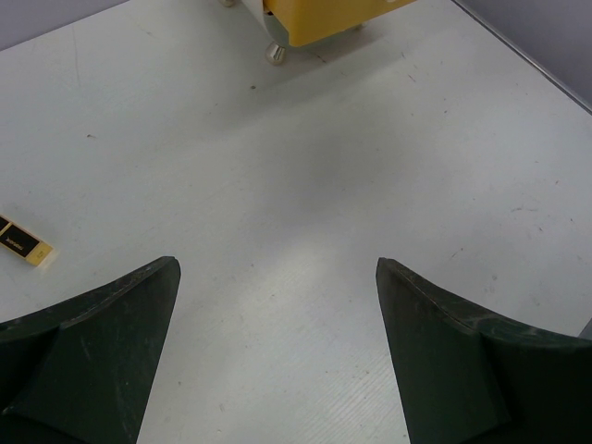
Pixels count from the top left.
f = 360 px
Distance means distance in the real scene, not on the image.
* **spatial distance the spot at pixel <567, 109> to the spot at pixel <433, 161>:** 255 mm
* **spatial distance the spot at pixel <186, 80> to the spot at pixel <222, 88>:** 47 mm
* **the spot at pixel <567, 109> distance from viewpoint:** 535 mm
